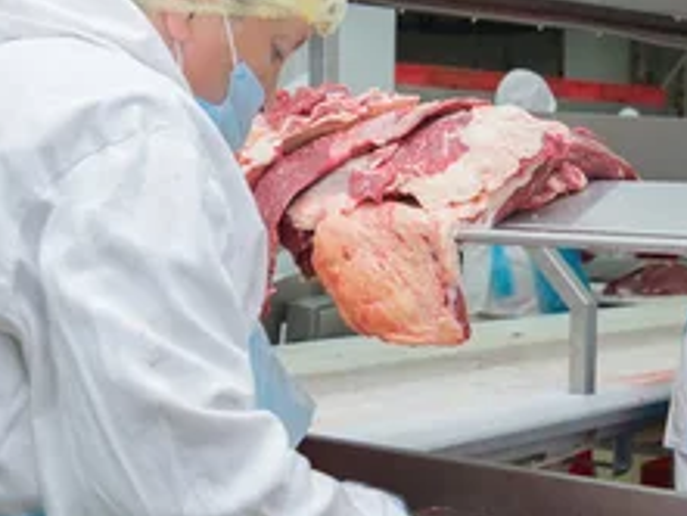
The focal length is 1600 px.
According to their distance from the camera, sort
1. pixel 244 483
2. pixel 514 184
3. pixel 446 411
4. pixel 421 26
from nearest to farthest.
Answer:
1. pixel 244 483
2. pixel 514 184
3. pixel 446 411
4. pixel 421 26

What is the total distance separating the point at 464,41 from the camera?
1919 centimetres

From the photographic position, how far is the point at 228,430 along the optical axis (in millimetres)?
1461

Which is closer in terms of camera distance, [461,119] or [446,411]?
[461,119]

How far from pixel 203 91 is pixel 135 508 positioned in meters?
0.61

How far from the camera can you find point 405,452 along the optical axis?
9.54ft

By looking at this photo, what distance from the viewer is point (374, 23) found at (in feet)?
21.4

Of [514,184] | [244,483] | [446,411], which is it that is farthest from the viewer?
[446,411]

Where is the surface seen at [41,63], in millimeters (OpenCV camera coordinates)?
(-299, -192, 1601)

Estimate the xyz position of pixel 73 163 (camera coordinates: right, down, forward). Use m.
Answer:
(-0.25, -0.09, 1.51)

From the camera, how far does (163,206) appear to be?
150cm

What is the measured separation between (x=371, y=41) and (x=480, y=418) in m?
3.16

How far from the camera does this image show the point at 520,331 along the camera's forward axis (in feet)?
17.2

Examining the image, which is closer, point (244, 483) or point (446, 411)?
point (244, 483)

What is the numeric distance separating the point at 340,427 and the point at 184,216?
199cm

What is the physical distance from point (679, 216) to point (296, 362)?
2374 millimetres

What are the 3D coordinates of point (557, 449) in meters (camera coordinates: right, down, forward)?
(0.50, 0.45, 3.76)

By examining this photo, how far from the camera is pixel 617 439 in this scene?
420cm

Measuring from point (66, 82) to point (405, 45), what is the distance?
17.0 meters

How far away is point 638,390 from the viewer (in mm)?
4156

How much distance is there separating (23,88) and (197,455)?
406 mm

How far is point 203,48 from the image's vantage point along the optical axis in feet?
6.06

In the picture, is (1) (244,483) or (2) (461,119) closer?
(1) (244,483)
